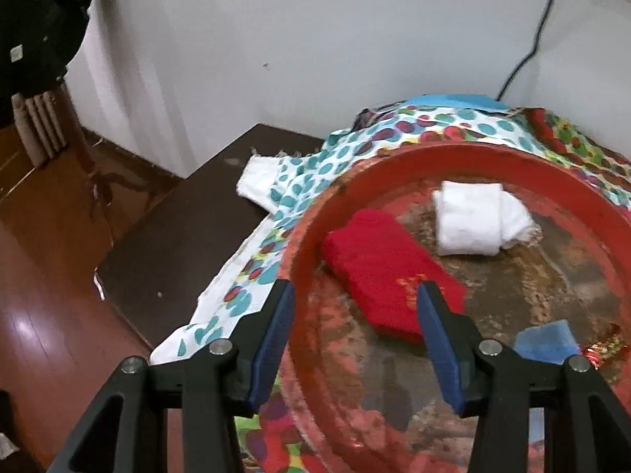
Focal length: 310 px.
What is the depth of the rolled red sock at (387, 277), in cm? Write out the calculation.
True size ≈ 5.7 cm
Endpoints: (355, 302), (426, 249)
Size in pixels = sqrt((426 - 355)^2 + (302 - 249)^2) = 89 px
Distance from the camera = focal length * true size / size in pixels = 310 * 5.7 / 89 = 19.9 cm
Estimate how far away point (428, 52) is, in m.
0.430
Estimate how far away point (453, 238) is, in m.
0.227
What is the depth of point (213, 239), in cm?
43.6
